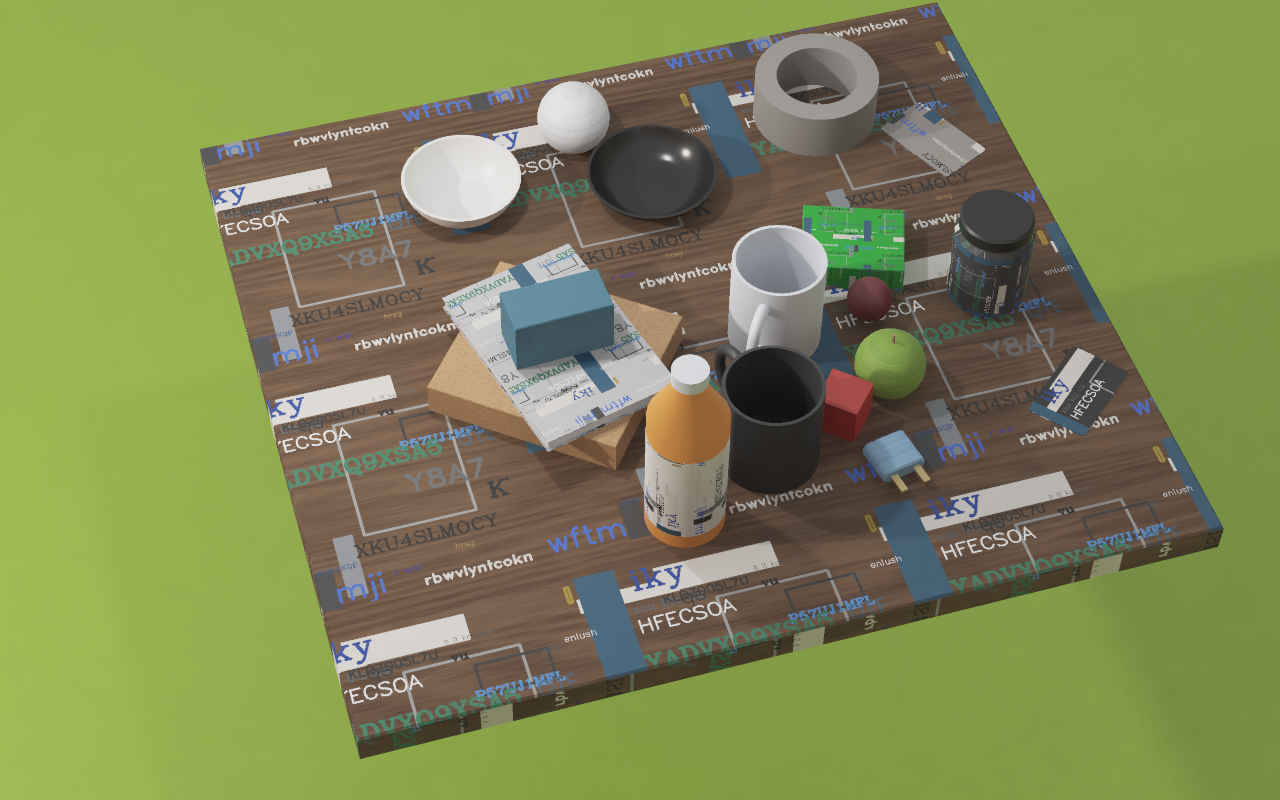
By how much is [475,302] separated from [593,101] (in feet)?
0.830

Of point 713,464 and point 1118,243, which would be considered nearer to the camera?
point 713,464

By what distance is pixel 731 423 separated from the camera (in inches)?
82.52

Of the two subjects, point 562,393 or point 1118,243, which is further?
point 1118,243

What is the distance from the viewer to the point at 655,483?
2.057 m

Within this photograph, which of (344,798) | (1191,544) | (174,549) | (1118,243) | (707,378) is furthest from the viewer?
(1118,243)

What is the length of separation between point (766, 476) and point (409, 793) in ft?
2.645

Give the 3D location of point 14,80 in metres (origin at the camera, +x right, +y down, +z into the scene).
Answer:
(-0.838, -0.428, 3.436)

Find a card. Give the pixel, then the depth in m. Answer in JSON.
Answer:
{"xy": [1078, 391], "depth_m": 2.213}

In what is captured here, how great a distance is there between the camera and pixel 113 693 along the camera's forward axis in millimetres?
2828

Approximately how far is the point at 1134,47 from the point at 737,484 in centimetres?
157.6

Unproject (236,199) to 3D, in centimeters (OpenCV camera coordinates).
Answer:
(-36.9, -18.4, 234.8)

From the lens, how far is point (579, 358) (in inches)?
85.56

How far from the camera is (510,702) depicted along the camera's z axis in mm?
2011

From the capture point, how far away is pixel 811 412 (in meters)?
2.079

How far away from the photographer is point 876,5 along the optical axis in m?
3.547

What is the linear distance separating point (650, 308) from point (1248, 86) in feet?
4.952

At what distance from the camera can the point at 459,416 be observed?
218.3cm

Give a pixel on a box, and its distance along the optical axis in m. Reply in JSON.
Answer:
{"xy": [557, 318], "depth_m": 2.131}
